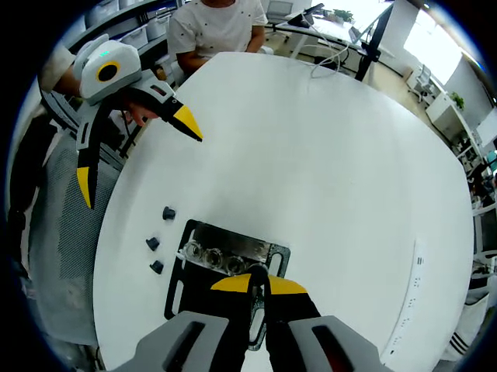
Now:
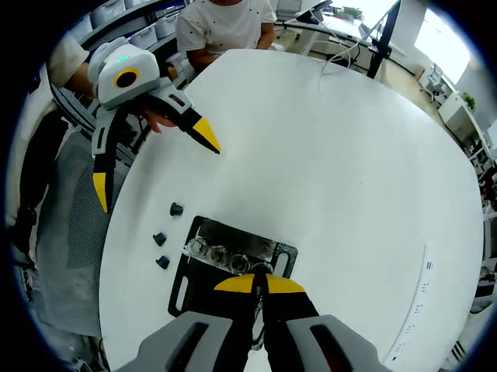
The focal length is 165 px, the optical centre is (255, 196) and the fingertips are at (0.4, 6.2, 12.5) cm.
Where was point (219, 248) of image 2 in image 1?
[214, 251]
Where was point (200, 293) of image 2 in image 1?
[197, 295]
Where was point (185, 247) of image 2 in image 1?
[180, 251]
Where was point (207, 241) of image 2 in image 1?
[202, 244]
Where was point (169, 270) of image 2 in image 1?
[163, 274]
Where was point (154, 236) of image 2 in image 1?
[148, 241]
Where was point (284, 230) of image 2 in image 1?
[277, 231]
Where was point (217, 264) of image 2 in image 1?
[212, 267]
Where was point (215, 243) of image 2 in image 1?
[210, 246]
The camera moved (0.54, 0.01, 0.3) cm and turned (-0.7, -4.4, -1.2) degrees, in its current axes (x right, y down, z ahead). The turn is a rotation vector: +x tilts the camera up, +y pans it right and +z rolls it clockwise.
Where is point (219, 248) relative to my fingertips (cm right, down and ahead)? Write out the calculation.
In image 1: (214, 251)
Lens distortion: small
With the camera's turn undone = (214, 251) rotated by (0.7, 4.4, 1.2) degrees = (226, 247)
Shift in x = 226 - 219 = 7 px, too small to triangulate
Estimated depth ~ 14.7 cm
Right of the camera ~ -3.4 cm
Down from the camera ~ 4.9 cm
From the fingertips = (right, down, depth) - fingertips = (-3.4, 4.9, 14.7) - (0.4, 6.2, 12.5) = (-3.8, -1.3, 2.2) cm
Is that point where the fingertips would close? no
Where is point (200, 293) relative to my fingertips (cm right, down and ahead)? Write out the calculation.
In image 1: (197, 295)
Lens distortion: too large to triangulate
Estimated depth ~ 15.7 cm
Right of the camera ~ -6.3 cm
Down from the camera ~ 11.1 cm
From the fingertips = (right, down, depth) - fingertips = (-6.3, 11.1, 15.7) - (0.4, 6.2, 12.5) = (-6.7, 4.9, 3.2) cm
Is that point where the fingertips would close? no
